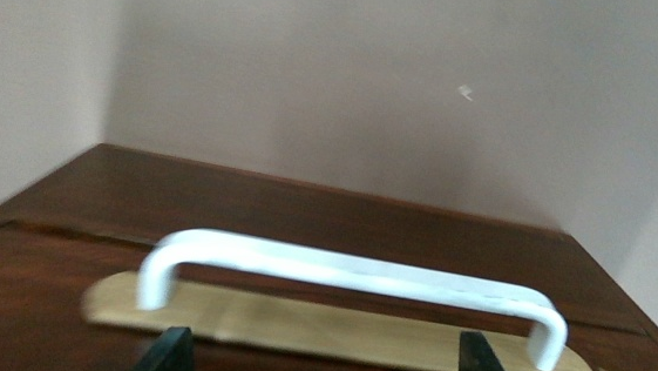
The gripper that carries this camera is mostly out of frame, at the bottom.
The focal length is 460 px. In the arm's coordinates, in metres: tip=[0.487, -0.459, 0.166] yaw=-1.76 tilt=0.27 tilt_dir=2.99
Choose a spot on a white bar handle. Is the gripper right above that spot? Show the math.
White bar handle: at (350, 277)
Spot straight below the gripper: (326, 331)
Offset right in the image ~ 0.010 m
Offset up in the image ~ 0.029 m
Image right, in the arm's axes = (cos(yaw), sin(yaw)) = (cos(-1.76), sin(-1.76)) = (-0.188, -0.982)
Image up, in the arm's axes = (-sin(yaw), cos(yaw)) = (0.982, -0.188)
Move = offset right * image right + offset up * image up = 0.010 * (-0.188, -0.982) + 0.029 * (0.982, -0.188) = (0.027, -0.015) m
Target = tip + move = (0.487, -0.459) + (0.027, -0.015) = (0.514, -0.474) m
Length of the move = sqrt(0.027**2 + (-0.015)**2) = 0.031 m
Lined up (within 0.02 m)? 0.031 >= 0.02, so no
